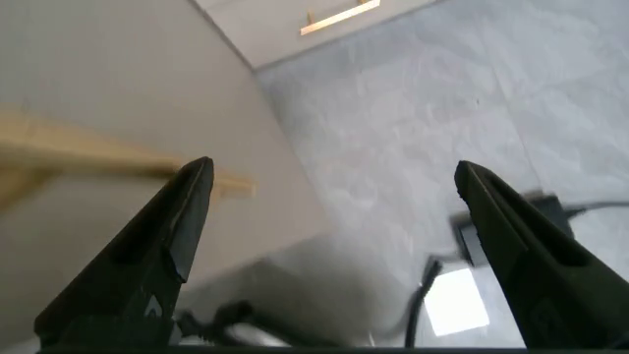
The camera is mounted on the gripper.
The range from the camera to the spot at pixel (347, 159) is 74cm.
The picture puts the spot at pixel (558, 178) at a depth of 66cm.
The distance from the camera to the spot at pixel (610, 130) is 65cm.
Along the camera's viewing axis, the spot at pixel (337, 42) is 74cm out.
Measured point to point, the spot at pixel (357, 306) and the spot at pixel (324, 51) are 59cm apart.
